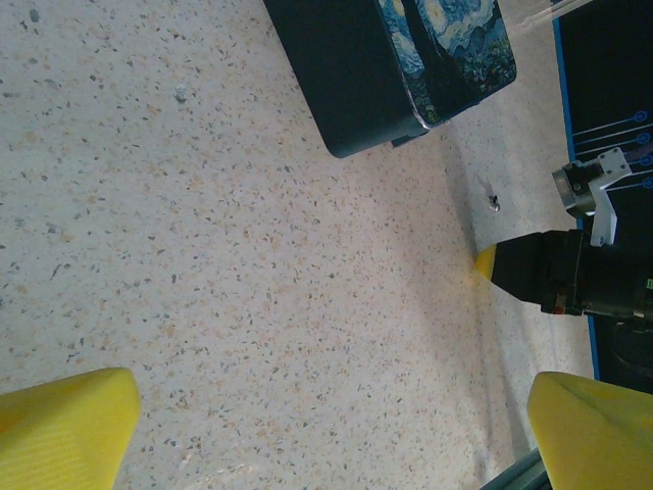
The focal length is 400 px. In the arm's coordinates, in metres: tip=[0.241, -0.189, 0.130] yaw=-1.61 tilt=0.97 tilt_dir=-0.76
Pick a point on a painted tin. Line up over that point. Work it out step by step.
Painted tin: at (407, 61)
Where the gripper would land: (147, 356)
Error right in the image: about 0.094 m
Error up in the image: about 0.156 m
Image right, in the arm's axes = (cos(yaw), sin(yaw)) = (cos(-1.61), sin(-1.61)) = (-0.039, -0.999)
Image up, in the arm's axes = (-sin(yaw), cos(yaw)) = (0.999, -0.039)
Move = error right * image right + error up * image up = 0.094 * (-0.039, -0.999) + 0.156 * (0.999, -0.039) = (0.152, -0.100) m
Goal = tip + move = (0.241, -0.189) + (0.152, -0.100) = (0.393, -0.289) m
Length of the move = sqrt(0.152^2 + (-0.100)^2) = 0.182 m
Lined up before moving (within 0.02 m)? 0.182 >= 0.02, so no
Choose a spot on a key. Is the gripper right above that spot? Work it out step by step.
Key: at (493, 199)
Where the gripper would land: (147, 356)
Error right in the image: about 0.352 m
Error up in the image: about 0.151 m
Image right, in the arm's axes = (cos(yaw), sin(yaw)) = (cos(-1.61), sin(-1.61)) = (-0.039, -0.999)
Image up, in the arm's axes = (-sin(yaw), cos(yaw)) = (0.999, -0.039)
Move = error right * image right + error up * image up = 0.352 * (-0.039, -0.999) + 0.151 * (0.999, -0.039) = (0.137, -0.358) m
Goal = tip + move = (0.241, -0.189) + (0.137, -0.358) = (0.378, -0.547) m
Length of the move = sqrt(0.137^2 + (-0.358)^2) = 0.383 m
Lined up (within 0.02 m)? 0.383 >= 0.02, so no
